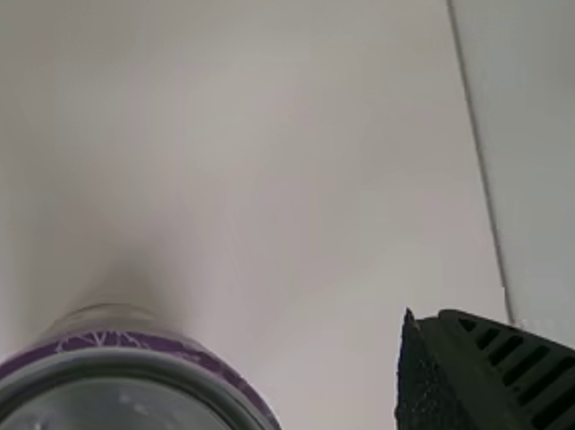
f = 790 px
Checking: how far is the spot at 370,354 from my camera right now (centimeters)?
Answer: about 25.9 centimeters
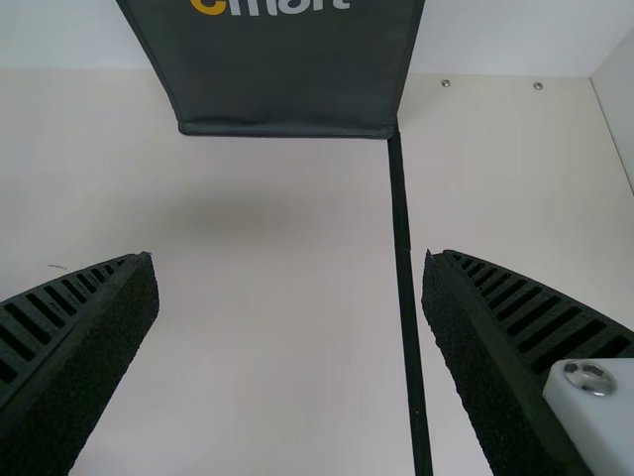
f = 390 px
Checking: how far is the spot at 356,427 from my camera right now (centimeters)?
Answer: about 39.0 centimeters
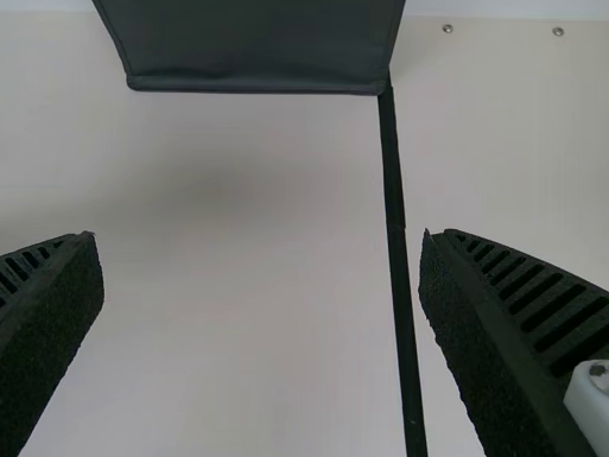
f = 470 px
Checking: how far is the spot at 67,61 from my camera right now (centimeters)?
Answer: about 54.1 centimeters
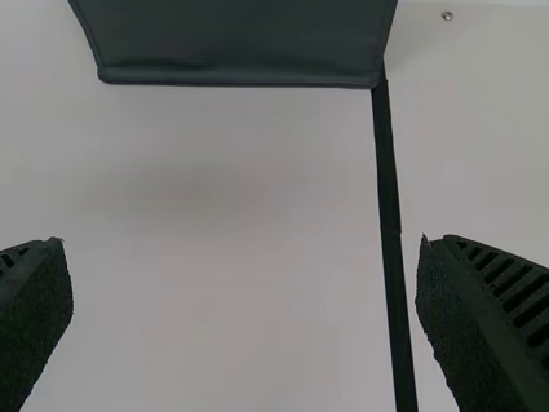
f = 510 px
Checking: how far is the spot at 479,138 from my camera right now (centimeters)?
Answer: about 51.3 centimeters
